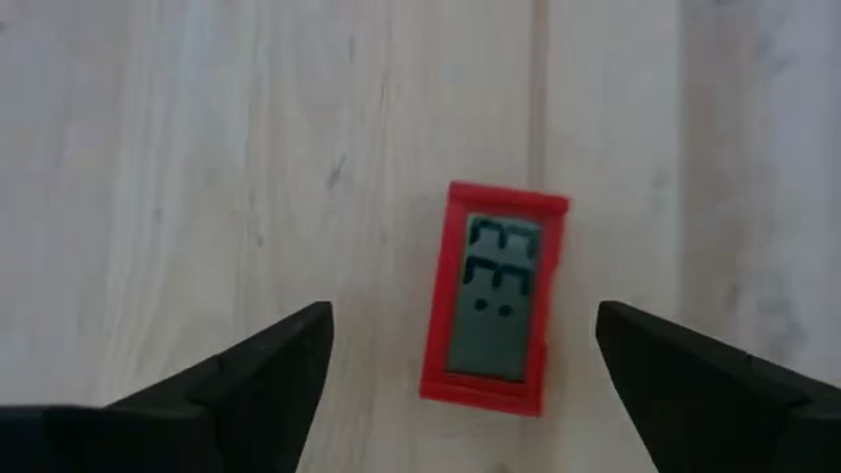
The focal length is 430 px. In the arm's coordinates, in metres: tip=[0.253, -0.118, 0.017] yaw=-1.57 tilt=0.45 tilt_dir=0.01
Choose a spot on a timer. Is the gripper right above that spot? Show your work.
Timer: pixel (496, 298)
Where the gripper would land: (460, 312)
Error right in the picture ≈ 0.010 m
Error up in the picture ≈ 0.004 m
Picture right, in the arm's axes = (cos(yaw), sin(yaw)) = (cos(-1.57), sin(-1.57)) = (0.001, -1.000)
Picture up, in the arm's axes = (-sin(yaw), cos(yaw)) = (1.000, 0.001)
Move = error right × picture right + error up × picture up = 0.010 × (0.001, -1.000) + 0.004 × (1.000, 0.001) = (0.004, -0.010) m
Target = tip + move = (0.253, -0.118) + (0.004, -0.010) = (0.257, -0.128) m
Distance to move = √(0.004² + (-0.010)²) = 0.011 m
Lined up (within 0.02 m)? 0.011 < 0.02, so yes
